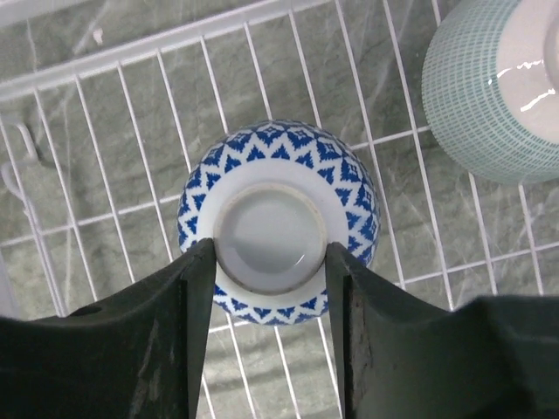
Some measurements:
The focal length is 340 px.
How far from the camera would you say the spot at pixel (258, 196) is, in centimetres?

13.8

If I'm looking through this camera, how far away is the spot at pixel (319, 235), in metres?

0.138

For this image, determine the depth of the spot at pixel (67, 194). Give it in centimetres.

25.3

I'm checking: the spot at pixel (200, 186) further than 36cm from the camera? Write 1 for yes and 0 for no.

0

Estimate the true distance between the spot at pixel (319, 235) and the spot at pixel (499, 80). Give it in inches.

4.5

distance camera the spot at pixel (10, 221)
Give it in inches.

10.1

